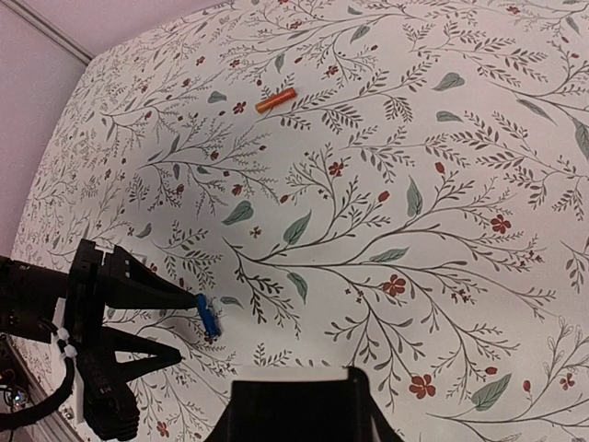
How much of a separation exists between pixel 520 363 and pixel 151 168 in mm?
420

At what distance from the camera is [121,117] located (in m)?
0.440

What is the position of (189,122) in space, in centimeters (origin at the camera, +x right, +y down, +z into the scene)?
(-13.0, -11.7, 35.5)

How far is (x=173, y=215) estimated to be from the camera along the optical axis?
12.55 inches

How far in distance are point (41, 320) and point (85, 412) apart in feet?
0.260

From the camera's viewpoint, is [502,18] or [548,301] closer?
[548,301]

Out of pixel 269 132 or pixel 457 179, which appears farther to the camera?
pixel 269 132

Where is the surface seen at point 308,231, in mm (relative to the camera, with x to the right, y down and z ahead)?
(10, 10, 252)

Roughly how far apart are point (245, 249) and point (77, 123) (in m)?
0.537

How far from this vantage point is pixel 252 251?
0.874 ft

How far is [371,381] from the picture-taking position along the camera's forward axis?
7.78 inches

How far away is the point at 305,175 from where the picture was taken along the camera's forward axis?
10.56 inches

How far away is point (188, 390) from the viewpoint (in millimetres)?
251

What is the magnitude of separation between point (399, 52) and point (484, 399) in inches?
12.06

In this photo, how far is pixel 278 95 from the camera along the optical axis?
0.298 metres

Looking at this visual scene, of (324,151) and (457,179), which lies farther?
(324,151)

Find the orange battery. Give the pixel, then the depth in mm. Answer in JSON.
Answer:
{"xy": [274, 100], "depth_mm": 299}

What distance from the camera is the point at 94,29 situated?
1.826ft
